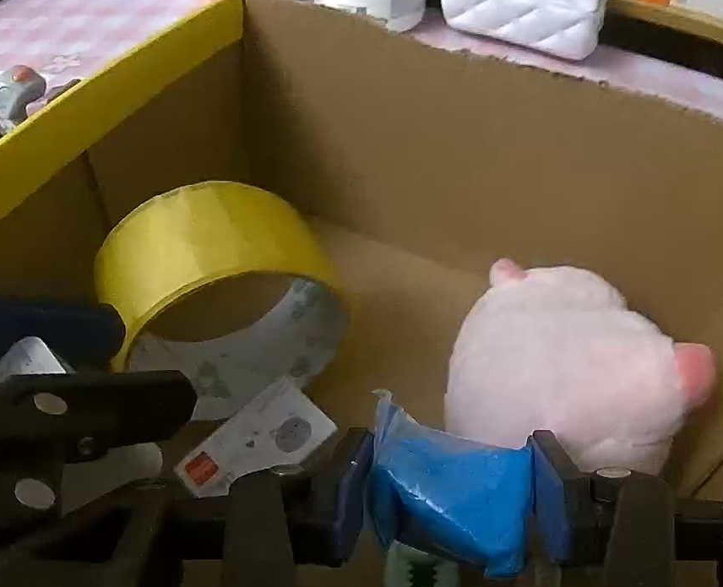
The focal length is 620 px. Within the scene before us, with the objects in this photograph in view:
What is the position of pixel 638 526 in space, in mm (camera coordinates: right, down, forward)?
(36, 31, 73)

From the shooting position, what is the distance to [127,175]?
232 millimetres

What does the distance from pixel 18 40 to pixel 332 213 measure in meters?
0.43

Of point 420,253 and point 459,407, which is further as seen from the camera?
point 420,253

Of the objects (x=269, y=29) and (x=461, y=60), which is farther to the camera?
(x=269, y=29)

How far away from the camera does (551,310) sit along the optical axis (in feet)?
0.64

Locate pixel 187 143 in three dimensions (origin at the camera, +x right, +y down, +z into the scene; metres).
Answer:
(-0.075, -0.063, 0.258)

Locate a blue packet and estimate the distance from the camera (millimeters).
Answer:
(453,495), 117 millimeters

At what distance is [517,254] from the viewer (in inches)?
10.32

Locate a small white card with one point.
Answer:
(258, 440)

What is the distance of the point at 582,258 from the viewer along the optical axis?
0.804ft

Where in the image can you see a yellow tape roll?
(216, 263)

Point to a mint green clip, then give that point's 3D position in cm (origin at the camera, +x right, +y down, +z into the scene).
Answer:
(423,584), at (1.7, 9.1, 18.3)

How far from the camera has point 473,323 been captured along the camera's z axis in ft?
0.70

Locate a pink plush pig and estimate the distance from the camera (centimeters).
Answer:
[562, 360], 17.1 centimeters

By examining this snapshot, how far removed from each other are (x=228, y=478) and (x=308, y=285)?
82 millimetres

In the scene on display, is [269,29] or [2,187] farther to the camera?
[269,29]

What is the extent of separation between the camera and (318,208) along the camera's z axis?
0.30m

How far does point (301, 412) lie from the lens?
221 mm

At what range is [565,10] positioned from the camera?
41.1 cm

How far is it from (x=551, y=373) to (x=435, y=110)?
0.12m

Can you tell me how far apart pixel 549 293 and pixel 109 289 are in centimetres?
14.5
